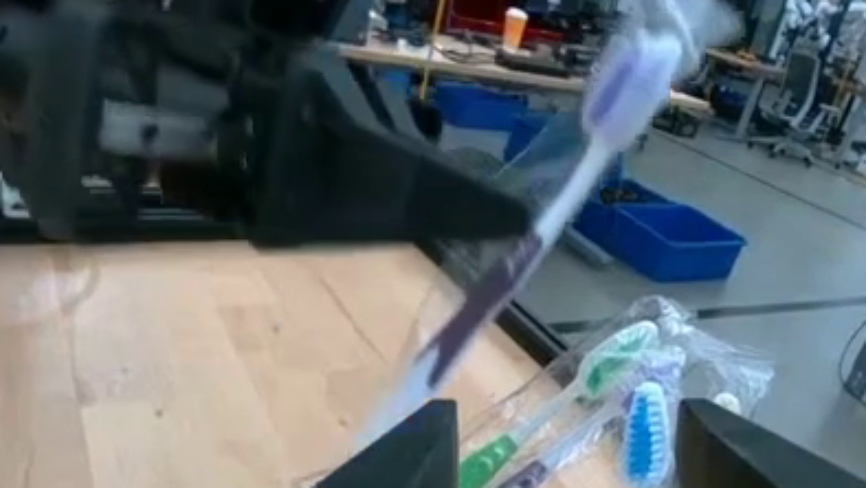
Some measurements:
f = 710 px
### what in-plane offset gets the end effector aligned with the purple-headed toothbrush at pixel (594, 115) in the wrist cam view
Right by 1.5 centimeters; up by 3.6 centimeters.

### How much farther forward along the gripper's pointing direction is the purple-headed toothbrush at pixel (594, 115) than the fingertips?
9.9 centimeters.

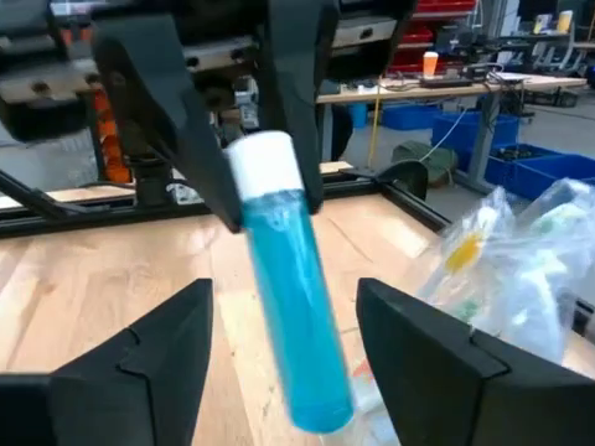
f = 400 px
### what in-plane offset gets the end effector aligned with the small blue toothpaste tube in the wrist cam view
Right by 0.3 centimeters; down by 0.7 centimeters.

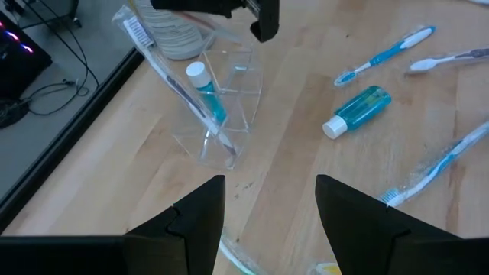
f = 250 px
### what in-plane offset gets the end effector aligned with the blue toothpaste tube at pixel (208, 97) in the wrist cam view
Left by 5.8 centimeters; up by 0.1 centimeters.

